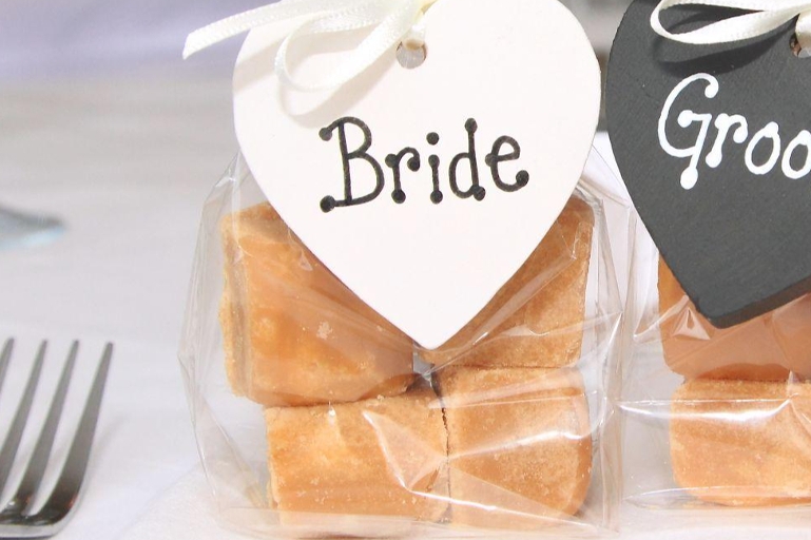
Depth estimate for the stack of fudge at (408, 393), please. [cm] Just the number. 29.4
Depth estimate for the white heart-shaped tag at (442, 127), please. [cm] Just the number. 29.4
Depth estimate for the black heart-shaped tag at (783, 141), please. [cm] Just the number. 29.0
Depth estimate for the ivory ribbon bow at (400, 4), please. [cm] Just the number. 29.8
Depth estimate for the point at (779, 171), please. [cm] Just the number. 28.8
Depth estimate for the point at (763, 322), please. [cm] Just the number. 29.1
